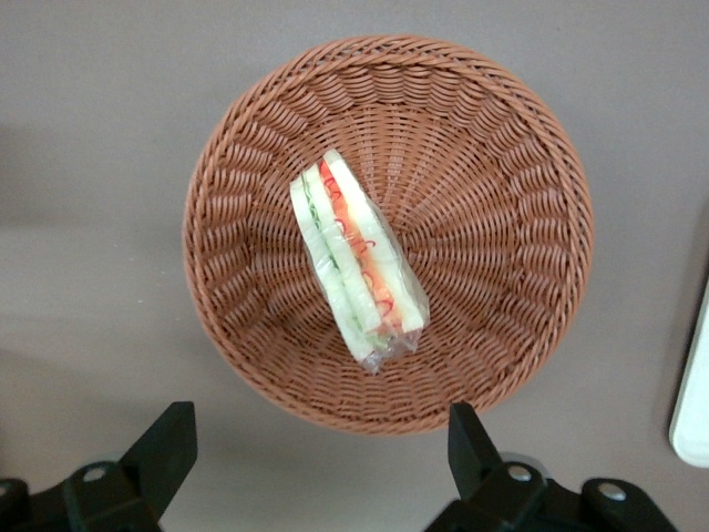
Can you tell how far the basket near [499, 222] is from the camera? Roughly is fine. 339 mm
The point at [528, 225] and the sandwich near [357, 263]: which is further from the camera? the point at [528, 225]
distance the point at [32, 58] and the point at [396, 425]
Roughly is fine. 402 mm
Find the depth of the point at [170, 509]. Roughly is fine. 439 mm
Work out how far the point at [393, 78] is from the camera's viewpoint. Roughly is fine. 291 mm
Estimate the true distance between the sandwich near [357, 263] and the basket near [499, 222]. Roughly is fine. 142 mm
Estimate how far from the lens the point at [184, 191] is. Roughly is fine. 354 mm
